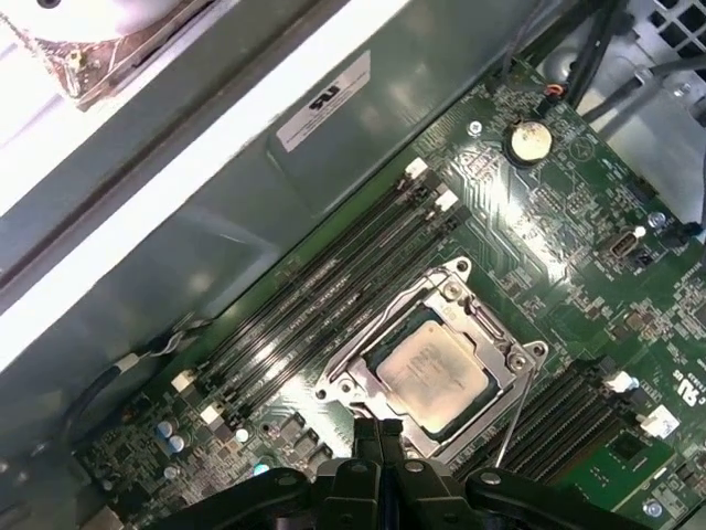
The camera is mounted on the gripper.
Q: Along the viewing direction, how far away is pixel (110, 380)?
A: 6.7 in
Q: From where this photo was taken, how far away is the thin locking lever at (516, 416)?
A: 8.3 in
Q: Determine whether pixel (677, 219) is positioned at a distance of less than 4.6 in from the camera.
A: no
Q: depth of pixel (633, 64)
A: 9.3 in
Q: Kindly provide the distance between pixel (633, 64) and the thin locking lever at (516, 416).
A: 7.9 in
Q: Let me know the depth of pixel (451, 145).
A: 8.7 in
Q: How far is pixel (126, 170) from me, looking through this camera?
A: 2.8 in
